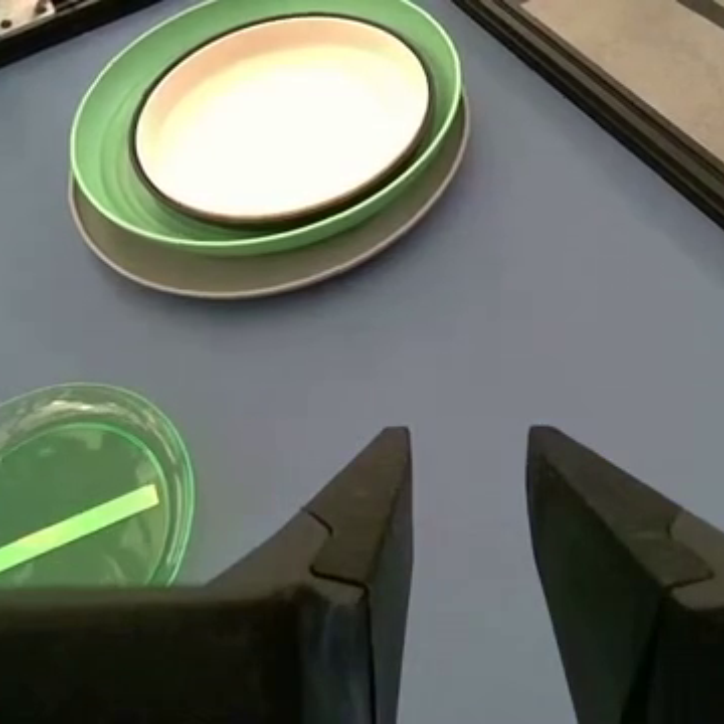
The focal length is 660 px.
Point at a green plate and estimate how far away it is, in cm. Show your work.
Position in the image: (115, 192)
Edges: (73, 127), (449, 127)
Span in the image = 449 − 73 = 376 px
True span ≈ 24.4 cm
Depth = focal length × true span / span in the image = 660 × 24.4 / 376 = 42.8 cm
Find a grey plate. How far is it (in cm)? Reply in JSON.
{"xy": [169, 270], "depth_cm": 37.8}
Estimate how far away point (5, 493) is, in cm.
33.3
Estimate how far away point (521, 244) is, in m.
0.378
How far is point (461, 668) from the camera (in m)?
0.269
